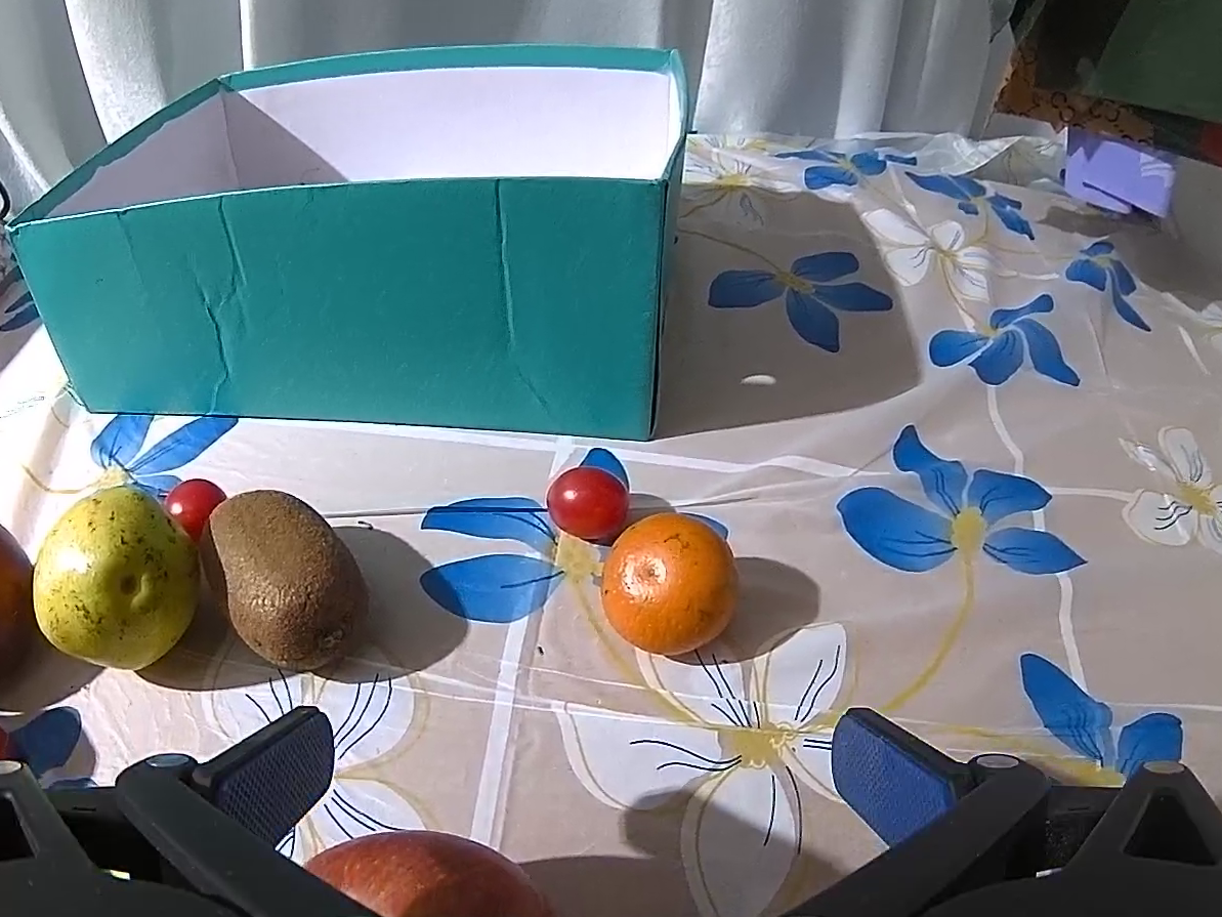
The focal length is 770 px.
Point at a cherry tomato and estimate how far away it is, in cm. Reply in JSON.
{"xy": [589, 504], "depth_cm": 25.8}
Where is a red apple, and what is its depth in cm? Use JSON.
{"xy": [431, 881], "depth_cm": 13.9}
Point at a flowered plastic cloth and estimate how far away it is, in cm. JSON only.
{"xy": [1028, 508], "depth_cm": 27.7}
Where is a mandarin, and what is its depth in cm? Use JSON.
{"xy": [667, 583], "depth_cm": 21.5}
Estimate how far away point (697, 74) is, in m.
0.511
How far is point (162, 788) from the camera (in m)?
0.080
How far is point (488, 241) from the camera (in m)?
0.243
